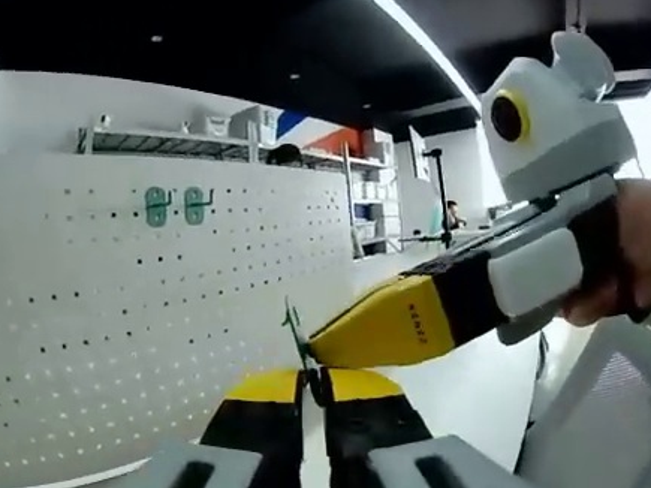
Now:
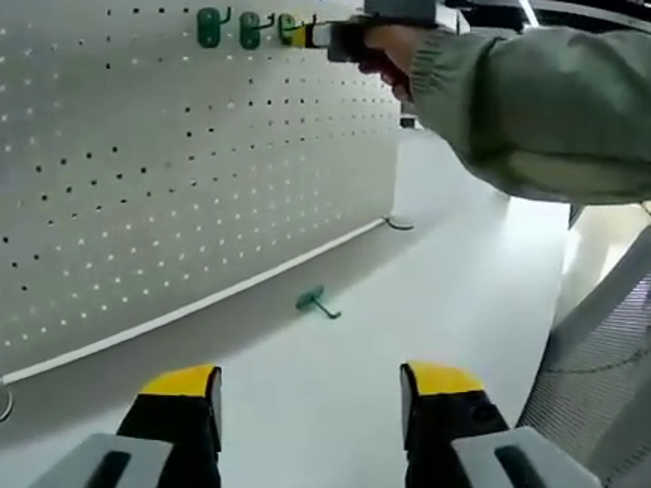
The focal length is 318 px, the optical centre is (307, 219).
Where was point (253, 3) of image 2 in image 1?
[199, 179]
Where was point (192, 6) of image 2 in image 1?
[139, 187]
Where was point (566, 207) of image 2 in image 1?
hidden
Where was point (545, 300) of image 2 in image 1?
[517, 406]
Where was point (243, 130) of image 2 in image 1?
[194, 301]
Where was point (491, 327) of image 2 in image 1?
hidden
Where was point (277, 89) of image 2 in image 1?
[224, 258]
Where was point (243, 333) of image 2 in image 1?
hidden
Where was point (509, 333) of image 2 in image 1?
[478, 449]
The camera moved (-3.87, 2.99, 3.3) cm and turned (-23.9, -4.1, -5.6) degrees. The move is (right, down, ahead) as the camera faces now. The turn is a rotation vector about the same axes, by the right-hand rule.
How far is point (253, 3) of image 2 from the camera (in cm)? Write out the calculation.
Same point in image 1: (199, 179)
Lens distortion: too large to triangulate
Depth ≈ 28.8 cm
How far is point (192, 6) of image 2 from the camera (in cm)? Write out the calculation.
Same point in image 1: (139, 187)
Lens distortion: too large to triangulate
Depth ≈ 24.6 cm
